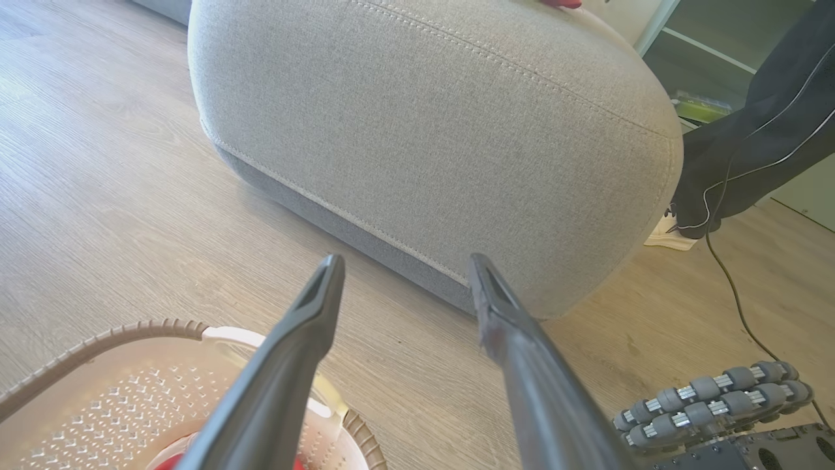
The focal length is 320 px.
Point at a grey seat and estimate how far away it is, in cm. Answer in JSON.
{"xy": [453, 126], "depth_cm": 28.4}
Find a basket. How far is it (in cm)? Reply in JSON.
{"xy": [132, 389], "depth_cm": 22.9}
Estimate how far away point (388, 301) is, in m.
0.466
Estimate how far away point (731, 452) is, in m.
0.263
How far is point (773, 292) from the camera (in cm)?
84.0
